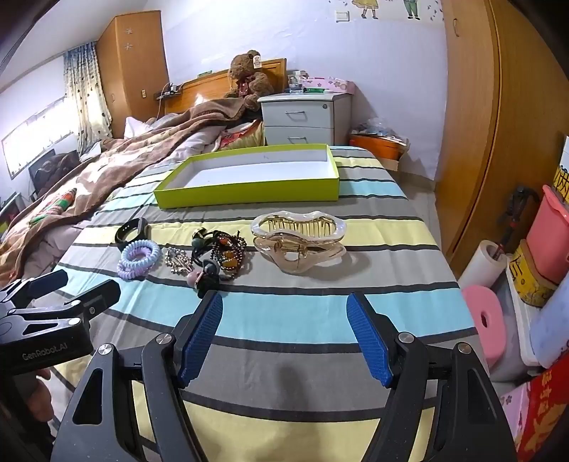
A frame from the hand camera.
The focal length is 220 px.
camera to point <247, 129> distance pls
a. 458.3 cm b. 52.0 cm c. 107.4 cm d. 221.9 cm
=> c
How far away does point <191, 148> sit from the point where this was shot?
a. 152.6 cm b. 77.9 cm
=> b
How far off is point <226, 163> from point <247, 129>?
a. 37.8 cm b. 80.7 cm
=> b
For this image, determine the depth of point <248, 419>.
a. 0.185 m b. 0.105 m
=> b
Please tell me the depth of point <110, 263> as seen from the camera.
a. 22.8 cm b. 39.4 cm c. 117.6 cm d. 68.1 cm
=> a
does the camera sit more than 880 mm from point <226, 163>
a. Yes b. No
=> b
